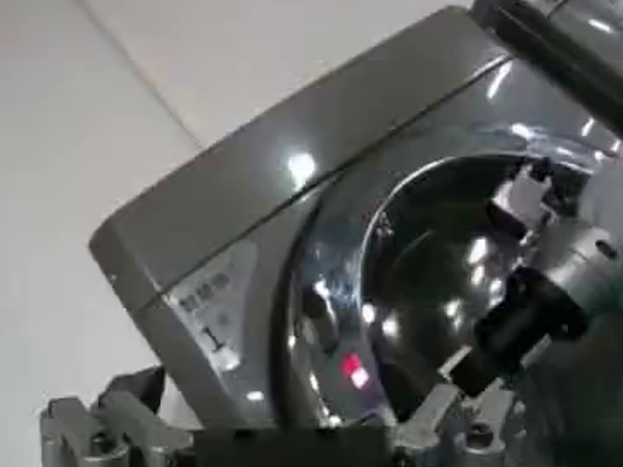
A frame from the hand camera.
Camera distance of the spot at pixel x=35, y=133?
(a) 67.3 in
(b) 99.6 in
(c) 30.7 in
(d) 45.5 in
(a) 67.3 in

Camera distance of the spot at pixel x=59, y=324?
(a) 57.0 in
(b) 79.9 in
(a) 57.0 in

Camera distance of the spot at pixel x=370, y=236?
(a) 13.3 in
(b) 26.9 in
(b) 26.9 in

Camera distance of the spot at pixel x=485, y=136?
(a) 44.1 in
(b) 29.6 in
(b) 29.6 in

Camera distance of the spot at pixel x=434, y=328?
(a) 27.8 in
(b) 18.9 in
(a) 27.8 in

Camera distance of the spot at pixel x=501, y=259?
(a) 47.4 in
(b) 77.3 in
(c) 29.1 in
(c) 29.1 in

